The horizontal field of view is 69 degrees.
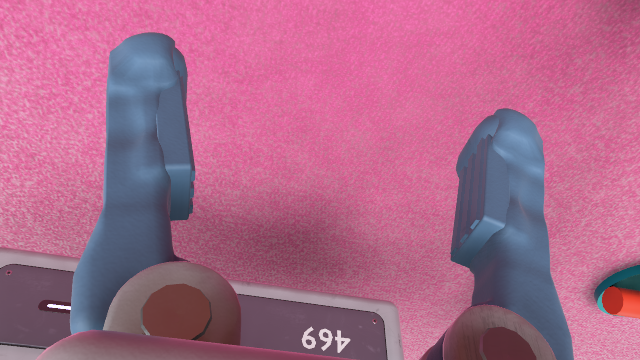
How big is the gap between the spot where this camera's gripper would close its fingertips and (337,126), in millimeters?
334

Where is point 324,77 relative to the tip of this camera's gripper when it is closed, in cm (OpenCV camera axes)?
(0.1, -7.2, 29.3)

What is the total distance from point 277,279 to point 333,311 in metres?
0.316

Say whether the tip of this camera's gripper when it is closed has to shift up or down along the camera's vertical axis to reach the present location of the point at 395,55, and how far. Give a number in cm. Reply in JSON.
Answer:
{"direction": "up", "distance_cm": 8.7}

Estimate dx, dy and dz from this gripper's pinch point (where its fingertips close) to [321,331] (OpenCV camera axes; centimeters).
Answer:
(-0.2, 12.5, 20.7)

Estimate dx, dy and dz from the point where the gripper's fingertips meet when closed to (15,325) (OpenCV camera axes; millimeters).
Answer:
(-188, 107, 163)

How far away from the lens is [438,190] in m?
0.516

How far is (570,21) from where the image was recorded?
375 mm

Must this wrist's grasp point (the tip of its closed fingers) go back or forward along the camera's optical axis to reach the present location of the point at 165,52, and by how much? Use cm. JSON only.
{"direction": "back", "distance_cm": 2.1}

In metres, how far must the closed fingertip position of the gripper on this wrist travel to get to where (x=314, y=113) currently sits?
0.325

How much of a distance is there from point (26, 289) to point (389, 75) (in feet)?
1.042

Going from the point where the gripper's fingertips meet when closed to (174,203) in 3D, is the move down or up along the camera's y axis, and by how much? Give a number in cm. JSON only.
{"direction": "down", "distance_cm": 2.4}

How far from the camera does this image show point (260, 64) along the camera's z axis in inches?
16.00

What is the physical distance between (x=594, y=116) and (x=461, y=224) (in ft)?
1.344

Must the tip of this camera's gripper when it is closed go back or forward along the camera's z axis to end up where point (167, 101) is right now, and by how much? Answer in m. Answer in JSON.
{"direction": "back", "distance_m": 0.026}

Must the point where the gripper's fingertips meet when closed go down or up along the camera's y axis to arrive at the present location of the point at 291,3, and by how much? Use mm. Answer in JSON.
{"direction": "up", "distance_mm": 119}

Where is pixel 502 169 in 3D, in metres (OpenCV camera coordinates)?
(0.041, -0.002, 0.106)

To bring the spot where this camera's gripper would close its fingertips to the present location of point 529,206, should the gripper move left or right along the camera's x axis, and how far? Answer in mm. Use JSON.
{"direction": "right", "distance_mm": 42}

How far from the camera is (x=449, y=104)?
0.434 m

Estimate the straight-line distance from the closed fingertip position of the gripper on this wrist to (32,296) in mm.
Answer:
273
